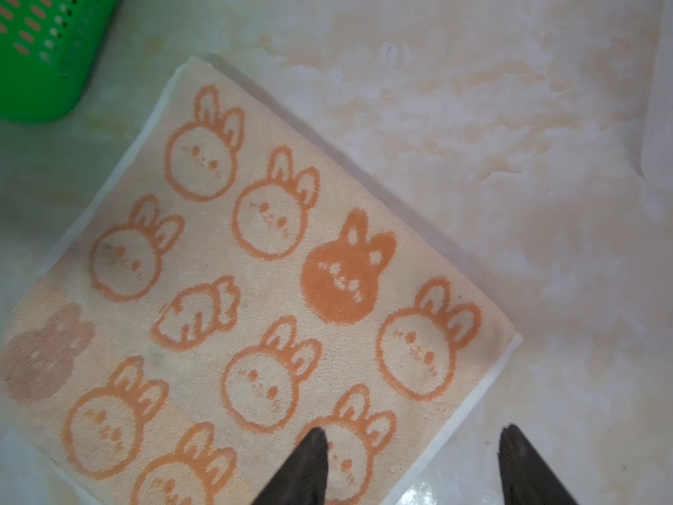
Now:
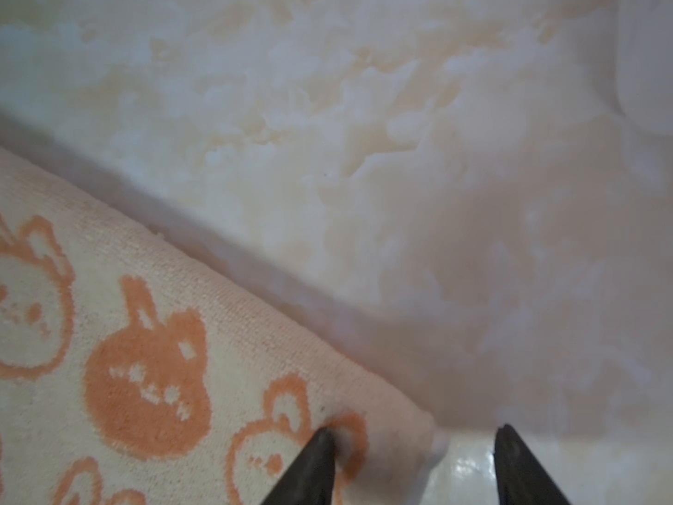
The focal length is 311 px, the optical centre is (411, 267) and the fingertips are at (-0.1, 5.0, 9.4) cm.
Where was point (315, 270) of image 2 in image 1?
[450, 230]
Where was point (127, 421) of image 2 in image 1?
[322, 296]
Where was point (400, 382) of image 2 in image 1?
[496, 302]
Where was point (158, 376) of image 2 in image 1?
[348, 272]
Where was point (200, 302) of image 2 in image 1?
[396, 229]
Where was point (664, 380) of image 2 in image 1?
[654, 335]
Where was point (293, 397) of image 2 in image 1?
[442, 288]
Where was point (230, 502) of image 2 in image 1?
[376, 358]
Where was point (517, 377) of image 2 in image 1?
[564, 316]
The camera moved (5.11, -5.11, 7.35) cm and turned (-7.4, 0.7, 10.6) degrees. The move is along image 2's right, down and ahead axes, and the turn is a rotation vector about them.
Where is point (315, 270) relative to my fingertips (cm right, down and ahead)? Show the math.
Same point in image 1: (450, 230)
Lens distortion: small
With the camera's turn undone = (450, 230) rotated by (7.4, -0.7, -10.6) degrees = (436, 182)
Parallax in x = 436 − 315 = 121 px
Pixels from centre = 436 − 411 = 25 px
Depth = (focal length × move right − pixels from centre × move ahead) / parallax = (311 × 5.11 − 25 × 7.35) / 121 = (1589.21 − 183.75) / 121 = 1405.46 / 121 = 11.6 cm
Right of the camera = (x − centre x) × depth / focal length = (315 − 411) × 11.6 / 311 = -3.6 cm
Down from the camera = (y − centre y) × depth / focal length = (270 − 267) × 11.6 / 311 = 0.1 cm
Offset = (right, down, depth) − fingertips = (-3.6, 0.1, 11.6) − (-0.1, 5.0, 9.4) = (-3.5, -4.9, 2.2) cm
If I closed now, would that point be between the fingertips? no
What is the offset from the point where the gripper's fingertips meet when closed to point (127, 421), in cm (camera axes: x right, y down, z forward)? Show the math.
Same point in image 1: (322, 296)
Lens distortion: small
With the camera's turn undone = (322, 296) rotated by (7.4, -0.7, -10.6) degrees = (322, 272)
Parallax in x = 322 − 127 = 195 px
Pixels from centre = 322 − 411 = -89 px
Depth = (focal length × move right − pixels from centre × move ahead) / parallax = (311 × 5.11 − (-89) × 7.35) / 195 = (1589.21 − (-654.15)) / 195 = 2243.36 / 195 = 11.5 cm
Right of the camera ≈ -10.6 cm
Down from the camera ≈ 5.4 cm
Offset = (right, down, depth) − fingertips = (-10.6, 5.4, 11.5) − (-0.1, 5.0, 9.4) = (-10.5, 0.4, 2.1) cm
If I closed now, would that point be between the fingertips? no
